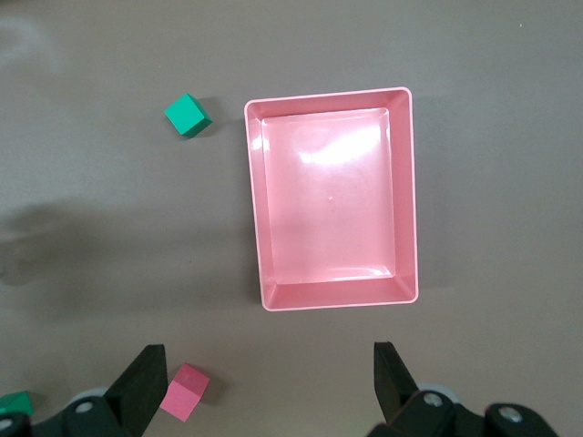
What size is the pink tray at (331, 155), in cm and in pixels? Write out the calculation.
Actual size ≈ 32.6 cm
Edge pixels: (327, 94), (340, 306)
Apparent size = √((340 − 327)² + (306 − 94)²) = 212 px
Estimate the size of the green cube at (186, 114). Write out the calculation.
Actual size ≈ 6.2 cm
Edge pixels: (176, 101), (200, 132)
Apparent size = √((200 − 176)² + (132 − 101)²) = 39 px
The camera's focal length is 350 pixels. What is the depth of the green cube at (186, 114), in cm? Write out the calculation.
Depth = focal length × actual size ÷ apparent size = 350 × 6.2 ÷ 39 = 55.6 cm
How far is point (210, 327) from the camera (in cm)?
66.8
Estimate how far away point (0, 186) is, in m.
0.648
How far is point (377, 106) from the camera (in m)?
0.587
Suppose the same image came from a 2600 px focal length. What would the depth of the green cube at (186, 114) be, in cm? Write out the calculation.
Depth = focal length × actual size ÷ apparent size = 2600 × 6.2 ÷ 39 = 413.3 cm
